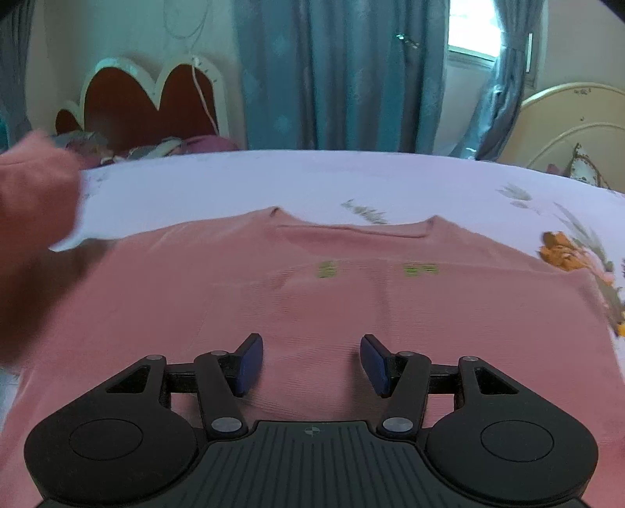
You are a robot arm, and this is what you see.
The scene depth at the red scalloped headboard at pixel (149, 102) is 1.117 m.
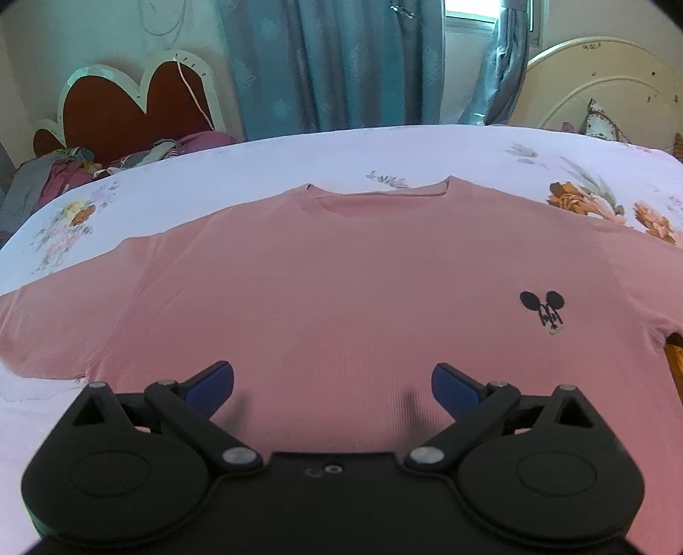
The scene depth at the floral bedsheet at pixel (256, 171) is 0.410 m.
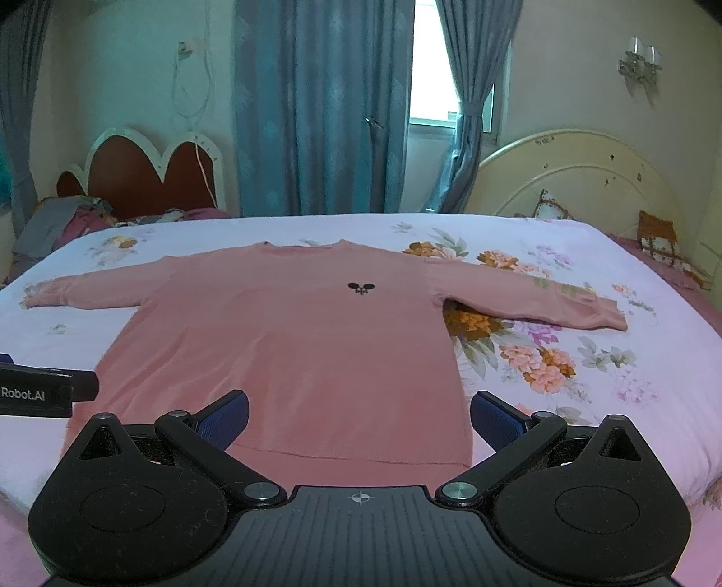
The scene depth at the cream headboard at pixel (572, 180) is 1.450 m.
